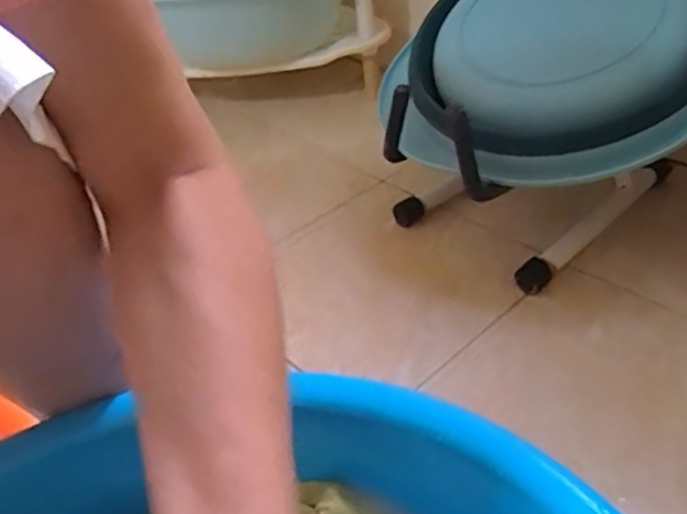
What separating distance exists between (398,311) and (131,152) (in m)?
0.473

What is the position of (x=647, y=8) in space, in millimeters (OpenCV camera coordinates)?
(351, -287, 701)

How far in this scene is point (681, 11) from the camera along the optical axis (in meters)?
0.637

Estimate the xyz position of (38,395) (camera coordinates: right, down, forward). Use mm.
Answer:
(-177, 81, 400)

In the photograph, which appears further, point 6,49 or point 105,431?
point 105,431

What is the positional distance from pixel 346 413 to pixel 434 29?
1.593ft

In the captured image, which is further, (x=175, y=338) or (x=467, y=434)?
(x=467, y=434)

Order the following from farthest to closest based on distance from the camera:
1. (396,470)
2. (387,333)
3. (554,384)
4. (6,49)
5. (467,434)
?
(387,333)
(554,384)
(396,470)
(467,434)
(6,49)

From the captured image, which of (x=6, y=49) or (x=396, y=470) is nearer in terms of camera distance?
(x=6, y=49)

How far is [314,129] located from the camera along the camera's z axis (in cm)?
103.1

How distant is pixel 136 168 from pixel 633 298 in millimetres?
543

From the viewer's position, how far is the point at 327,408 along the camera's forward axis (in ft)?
1.312

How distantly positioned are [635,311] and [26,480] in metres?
0.546

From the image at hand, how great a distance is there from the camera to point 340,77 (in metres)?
1.230

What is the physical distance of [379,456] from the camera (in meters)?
0.390

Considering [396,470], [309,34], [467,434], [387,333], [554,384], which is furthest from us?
[309,34]

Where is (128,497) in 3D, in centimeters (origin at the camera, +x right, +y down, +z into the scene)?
(-12.9, 14.5, 41.0)

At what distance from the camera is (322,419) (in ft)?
1.324

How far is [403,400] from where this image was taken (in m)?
0.376

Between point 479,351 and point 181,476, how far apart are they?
0.418 meters

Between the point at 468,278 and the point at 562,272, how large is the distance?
0.108 m

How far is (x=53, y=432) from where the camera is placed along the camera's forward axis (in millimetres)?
410

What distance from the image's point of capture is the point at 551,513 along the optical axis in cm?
31.6
